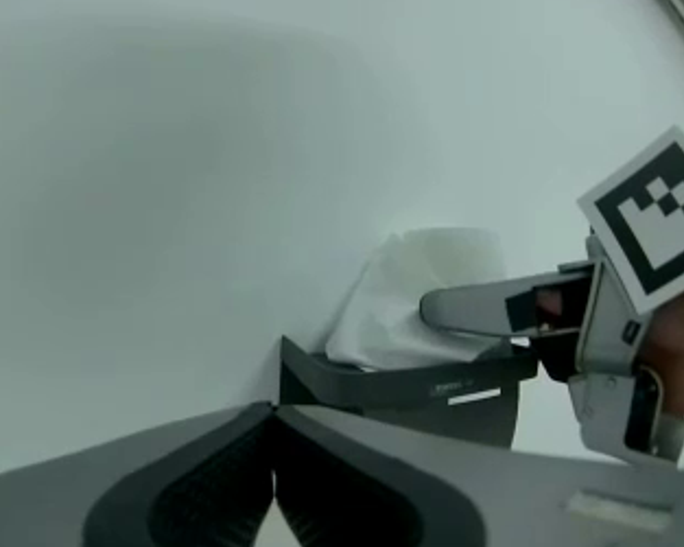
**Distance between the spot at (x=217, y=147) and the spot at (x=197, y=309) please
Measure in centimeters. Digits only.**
12.7

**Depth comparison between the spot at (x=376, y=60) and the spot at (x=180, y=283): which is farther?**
spot at (x=376, y=60)

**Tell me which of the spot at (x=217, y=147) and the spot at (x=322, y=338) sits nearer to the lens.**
spot at (x=217, y=147)

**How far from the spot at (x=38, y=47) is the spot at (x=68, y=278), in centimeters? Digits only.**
20.1

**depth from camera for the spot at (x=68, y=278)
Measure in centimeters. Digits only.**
18.7

